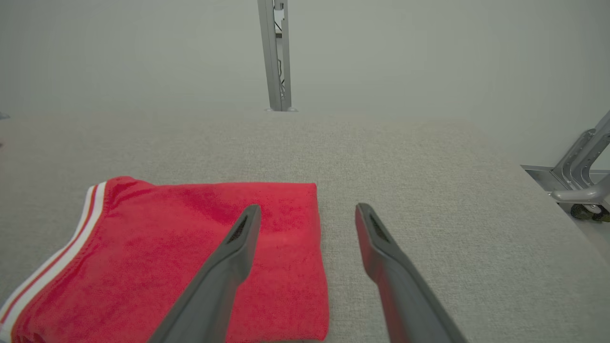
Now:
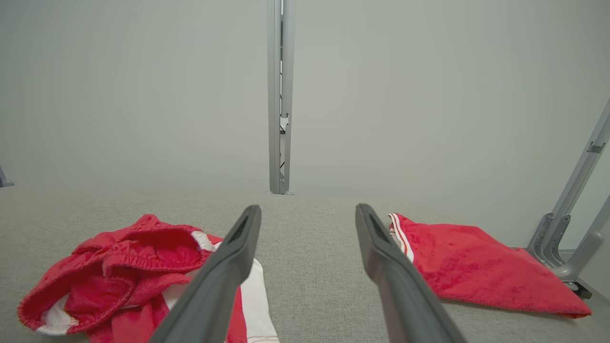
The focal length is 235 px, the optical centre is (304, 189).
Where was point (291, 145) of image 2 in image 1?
[290, 51]
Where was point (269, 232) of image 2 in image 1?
[256, 155]
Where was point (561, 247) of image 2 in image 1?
[594, 167]
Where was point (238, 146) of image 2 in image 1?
[228, 53]
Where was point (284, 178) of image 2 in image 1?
[284, 94]
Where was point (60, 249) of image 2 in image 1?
[38, 183]
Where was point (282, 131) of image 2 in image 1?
[278, 34]
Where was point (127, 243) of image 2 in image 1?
moved
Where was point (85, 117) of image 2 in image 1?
[55, 33]
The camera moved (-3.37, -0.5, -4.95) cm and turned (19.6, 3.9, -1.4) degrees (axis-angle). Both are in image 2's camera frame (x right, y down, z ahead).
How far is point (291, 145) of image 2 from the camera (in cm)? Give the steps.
Same point in image 1: (290, 51)
Lens distortion: small
Without the rotation = (290, 51) rotated by (-19.6, -3.9, 1.4) degrees = (279, 143)
Disparity in x = 279 - 291 = -12 px
Pixels from centre = 279 - 304 = -25 px
Depth = (focal length × move right - pixels from centre × move ahead) / disparity = (235 × (-3.37) - (-25) × (-4.95)) / (-12) = (-791.95 - 123.75) / (-12) = -915.7 / (-12) = 76.3 cm
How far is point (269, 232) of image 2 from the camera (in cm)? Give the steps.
Same point in image 1: (256, 155)
Lens distortion: small
Without the rotation = (256, 155) rotated by (-19.6, -3.9, 1.4) degrees = (238, 235)
Disparity in x = 238 - 269 = -31 px
Pixels from centre = 238 - 304 = -66 px
Depth = (focal length × move right - pixels from centre × move ahead) / disparity = (235 × (-3.37) - (-66) × (-4.95)) / (-31) = (-791.95 - 326.7) / (-31) = -1118.65 / (-31) = 36.1 cm
